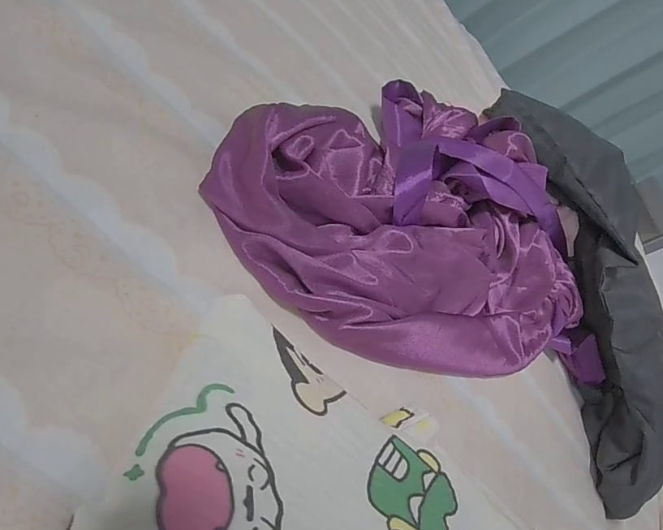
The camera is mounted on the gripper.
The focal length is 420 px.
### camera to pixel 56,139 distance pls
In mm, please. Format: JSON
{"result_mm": 148}

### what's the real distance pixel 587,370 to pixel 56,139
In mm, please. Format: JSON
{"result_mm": 483}

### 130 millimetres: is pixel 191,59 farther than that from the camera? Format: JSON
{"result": true}

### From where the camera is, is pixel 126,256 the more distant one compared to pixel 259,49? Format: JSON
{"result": false}

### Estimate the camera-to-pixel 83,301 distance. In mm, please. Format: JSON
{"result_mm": 126}

